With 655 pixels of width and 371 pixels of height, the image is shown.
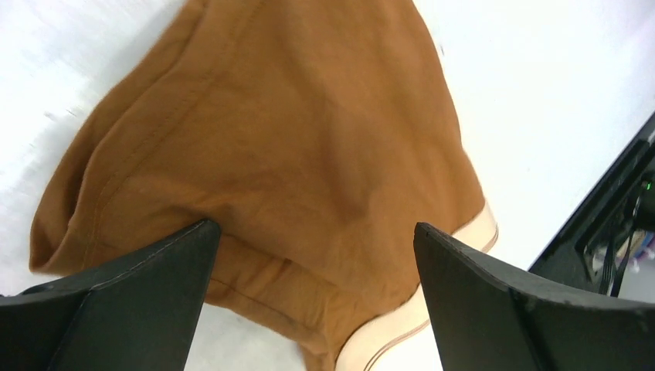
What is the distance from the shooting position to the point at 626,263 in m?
0.400

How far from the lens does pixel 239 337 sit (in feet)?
0.578

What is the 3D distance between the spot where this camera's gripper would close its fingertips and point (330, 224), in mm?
24

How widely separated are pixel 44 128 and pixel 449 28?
19.5 centimetres

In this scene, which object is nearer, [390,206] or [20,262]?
[20,262]

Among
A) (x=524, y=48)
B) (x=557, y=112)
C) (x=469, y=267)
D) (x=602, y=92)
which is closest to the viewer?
(x=469, y=267)

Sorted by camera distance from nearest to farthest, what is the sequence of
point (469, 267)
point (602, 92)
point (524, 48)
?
point (469, 267) < point (524, 48) < point (602, 92)

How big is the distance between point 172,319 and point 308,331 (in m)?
0.098

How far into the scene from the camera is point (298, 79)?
0.146 m

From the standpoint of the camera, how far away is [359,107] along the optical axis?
6.34 inches

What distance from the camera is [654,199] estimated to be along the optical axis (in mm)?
336

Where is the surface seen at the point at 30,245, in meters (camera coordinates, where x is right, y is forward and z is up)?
(-0.107, 0.119, -0.020)

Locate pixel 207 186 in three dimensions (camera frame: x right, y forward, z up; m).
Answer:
(-0.049, 0.140, 0.001)

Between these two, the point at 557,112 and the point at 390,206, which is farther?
the point at 557,112

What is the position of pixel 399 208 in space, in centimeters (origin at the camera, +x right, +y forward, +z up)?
(4.2, 19.0, -1.0)

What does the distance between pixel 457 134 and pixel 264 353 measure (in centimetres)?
17.2

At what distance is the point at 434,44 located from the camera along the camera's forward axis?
18.4cm

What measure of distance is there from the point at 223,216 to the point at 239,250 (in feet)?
0.074

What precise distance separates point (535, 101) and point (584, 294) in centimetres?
21.5

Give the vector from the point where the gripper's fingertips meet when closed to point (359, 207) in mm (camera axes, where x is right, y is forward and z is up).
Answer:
(23, 25, 8)

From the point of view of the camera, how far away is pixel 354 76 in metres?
0.158

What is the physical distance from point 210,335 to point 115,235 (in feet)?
0.242

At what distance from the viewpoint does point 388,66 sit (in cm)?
16.6

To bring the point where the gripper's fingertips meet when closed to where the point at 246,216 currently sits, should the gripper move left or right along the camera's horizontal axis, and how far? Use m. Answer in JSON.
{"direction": "left", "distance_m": 0.030}

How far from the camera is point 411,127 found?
0.603ft

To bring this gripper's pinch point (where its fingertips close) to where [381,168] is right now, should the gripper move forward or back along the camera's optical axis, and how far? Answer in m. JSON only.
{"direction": "forward", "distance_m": 0.026}

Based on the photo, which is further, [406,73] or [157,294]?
[406,73]
